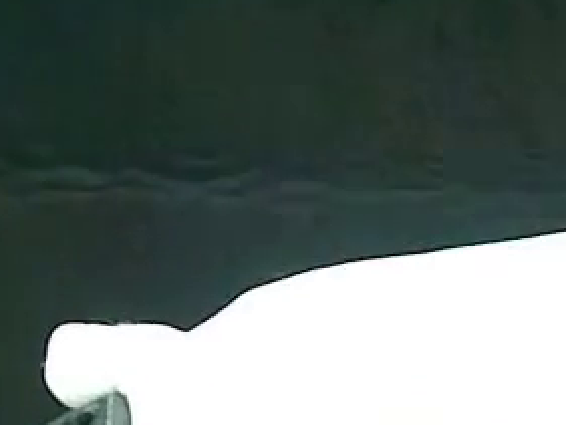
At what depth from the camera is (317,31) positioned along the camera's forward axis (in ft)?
0.97

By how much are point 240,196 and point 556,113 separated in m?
0.10

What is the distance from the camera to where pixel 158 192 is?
0.932 ft

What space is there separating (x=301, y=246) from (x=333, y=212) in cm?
1.5

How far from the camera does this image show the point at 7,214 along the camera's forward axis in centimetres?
28.0

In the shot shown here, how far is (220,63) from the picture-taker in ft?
0.96

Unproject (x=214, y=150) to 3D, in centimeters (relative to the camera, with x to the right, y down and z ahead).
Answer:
(-2.1, -1.9, 28.8)

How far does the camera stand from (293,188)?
0.29 metres

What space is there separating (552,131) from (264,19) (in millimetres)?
95

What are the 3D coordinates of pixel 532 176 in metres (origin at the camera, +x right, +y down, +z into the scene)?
(0.076, -0.011, 0.288)

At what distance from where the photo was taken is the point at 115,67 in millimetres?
286

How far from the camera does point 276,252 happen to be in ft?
0.93

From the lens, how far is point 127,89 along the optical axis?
0.29m

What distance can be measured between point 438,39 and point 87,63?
4.31 inches

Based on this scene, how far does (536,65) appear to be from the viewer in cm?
29.4

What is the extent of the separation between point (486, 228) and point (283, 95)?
0.246 ft

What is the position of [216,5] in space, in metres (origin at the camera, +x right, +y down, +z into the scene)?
(-0.021, -0.065, 0.294)
